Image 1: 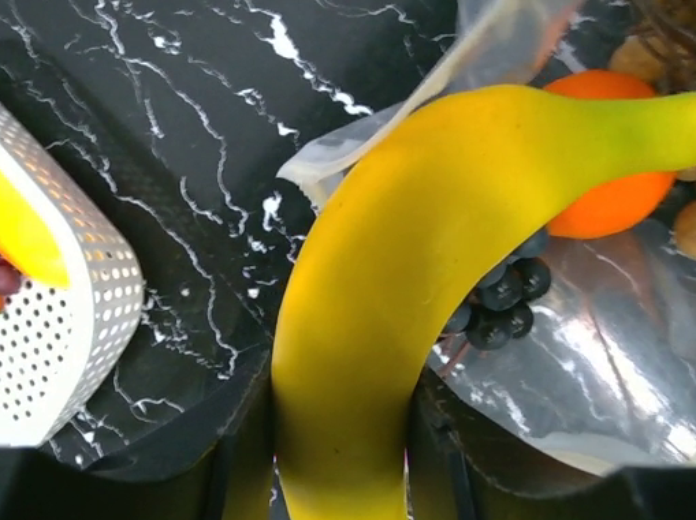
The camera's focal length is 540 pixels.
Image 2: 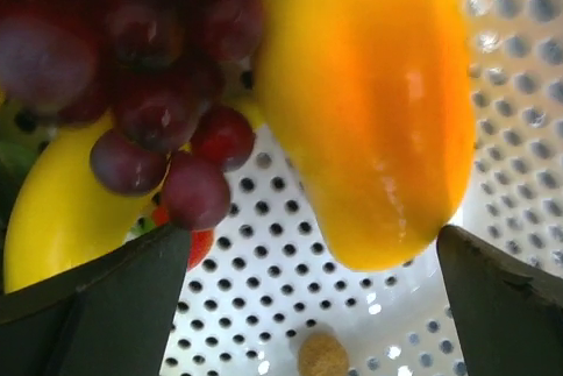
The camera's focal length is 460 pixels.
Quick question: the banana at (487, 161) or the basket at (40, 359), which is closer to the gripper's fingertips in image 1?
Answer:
banana
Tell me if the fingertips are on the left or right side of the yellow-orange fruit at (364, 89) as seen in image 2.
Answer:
left
